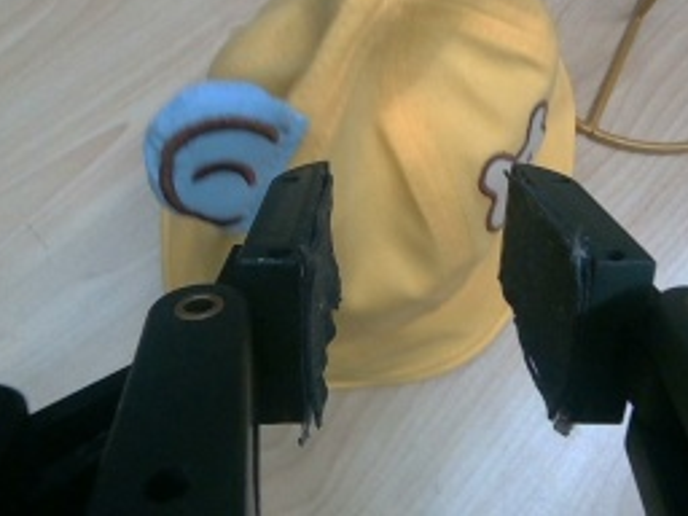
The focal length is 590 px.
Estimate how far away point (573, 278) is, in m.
0.078
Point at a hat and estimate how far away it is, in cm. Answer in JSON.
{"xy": [396, 65], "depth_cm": 17.7}
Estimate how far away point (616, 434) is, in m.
0.247
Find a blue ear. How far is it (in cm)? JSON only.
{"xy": [224, 135], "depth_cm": 14.5}
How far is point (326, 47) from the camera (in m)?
0.159
